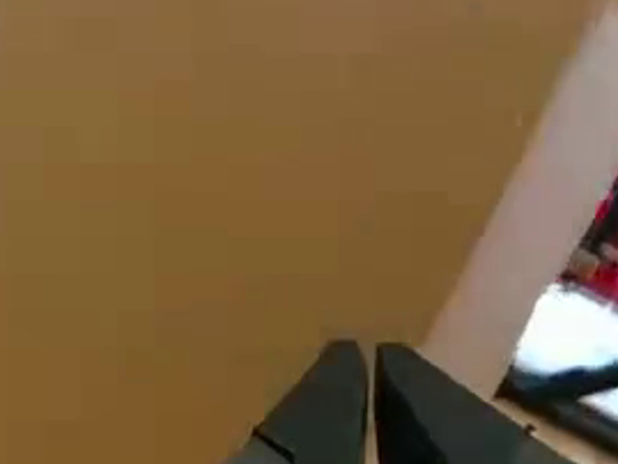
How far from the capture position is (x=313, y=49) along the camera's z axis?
14.7 cm

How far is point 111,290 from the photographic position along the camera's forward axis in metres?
0.170

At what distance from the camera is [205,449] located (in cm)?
16.2

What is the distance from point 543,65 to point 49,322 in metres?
0.126

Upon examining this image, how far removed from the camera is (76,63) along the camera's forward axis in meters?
0.169

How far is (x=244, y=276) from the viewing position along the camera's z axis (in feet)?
0.508

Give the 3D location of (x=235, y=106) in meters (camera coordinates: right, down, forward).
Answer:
(-0.015, -0.026, 0.154)

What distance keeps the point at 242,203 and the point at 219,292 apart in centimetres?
2.0

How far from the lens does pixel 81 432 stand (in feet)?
0.582

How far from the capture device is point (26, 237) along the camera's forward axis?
0.180 meters

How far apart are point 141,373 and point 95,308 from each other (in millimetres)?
19

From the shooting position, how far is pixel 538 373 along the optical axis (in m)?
0.812

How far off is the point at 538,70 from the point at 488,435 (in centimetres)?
7.6

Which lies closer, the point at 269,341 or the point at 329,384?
the point at 329,384

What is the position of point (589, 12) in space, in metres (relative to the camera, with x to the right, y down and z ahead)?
(0.047, -0.037, 0.126)

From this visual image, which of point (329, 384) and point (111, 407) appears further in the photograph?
point (111, 407)

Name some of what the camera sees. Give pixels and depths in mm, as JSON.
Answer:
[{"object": "box wall", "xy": [95, 178], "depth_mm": 169}]

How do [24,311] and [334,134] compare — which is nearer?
[334,134]
